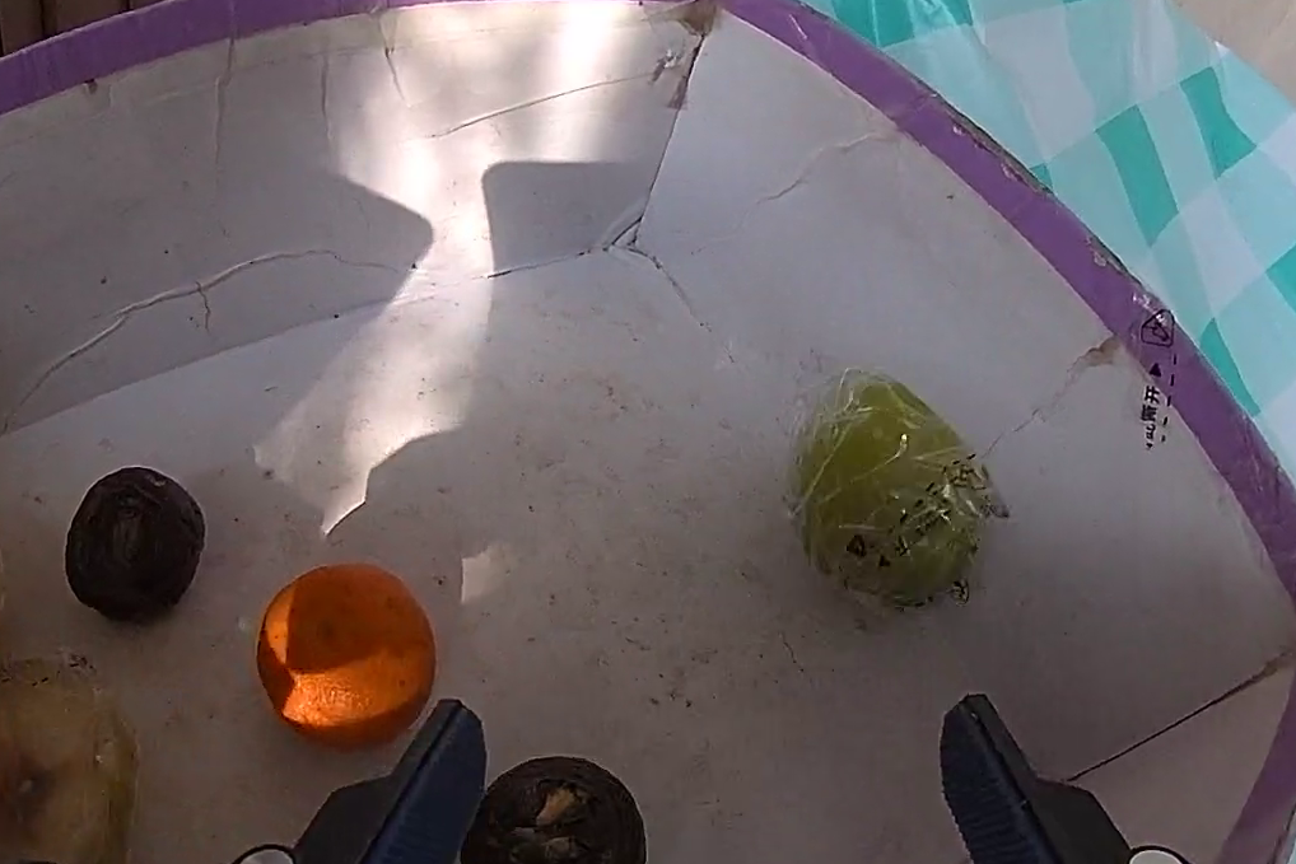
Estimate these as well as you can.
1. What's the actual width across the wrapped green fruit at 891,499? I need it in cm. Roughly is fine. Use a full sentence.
Measured across, the wrapped green fruit at 891,499 comes to 5 centimeters.
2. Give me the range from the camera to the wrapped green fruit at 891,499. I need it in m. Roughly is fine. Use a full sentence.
Relative to the camera, the wrapped green fruit at 891,499 sits at a depth of 0.19 meters.
